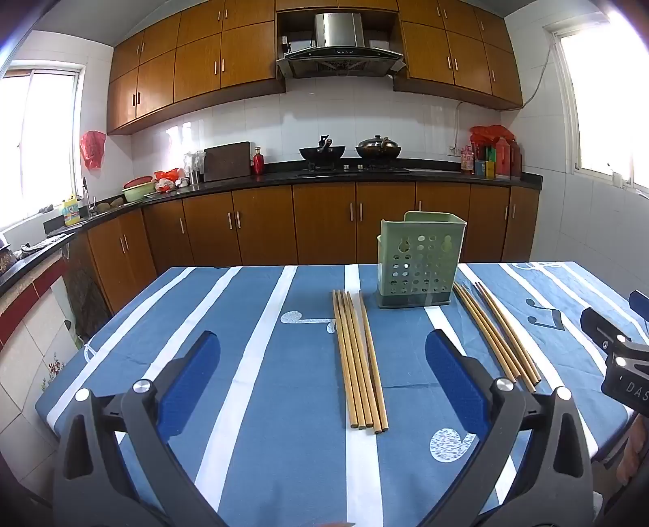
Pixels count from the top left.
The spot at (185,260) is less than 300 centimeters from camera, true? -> Yes.
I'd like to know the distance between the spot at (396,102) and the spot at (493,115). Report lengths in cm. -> Approximately 103.6 centimeters.
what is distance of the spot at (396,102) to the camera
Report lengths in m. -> Approximately 1.711 meters.
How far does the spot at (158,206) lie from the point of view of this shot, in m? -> Approximately 1.470 meters.
